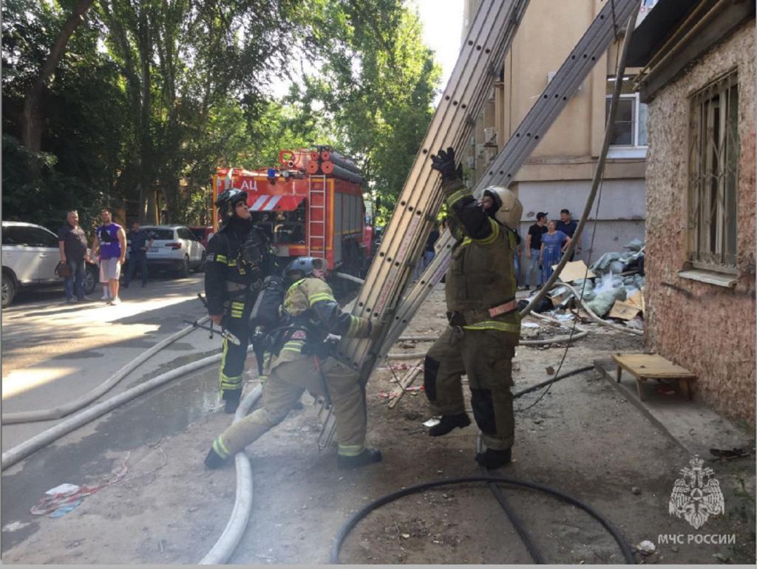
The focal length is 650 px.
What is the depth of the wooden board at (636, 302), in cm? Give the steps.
Edges: (639, 290), (639, 310)
Real span ≈ 28.9 cm
Span in pixels = 310 - 290 = 20 px
Depth = focal length × real span / span in pixels = 650 × 28.9 / 20 = 939.2 cm
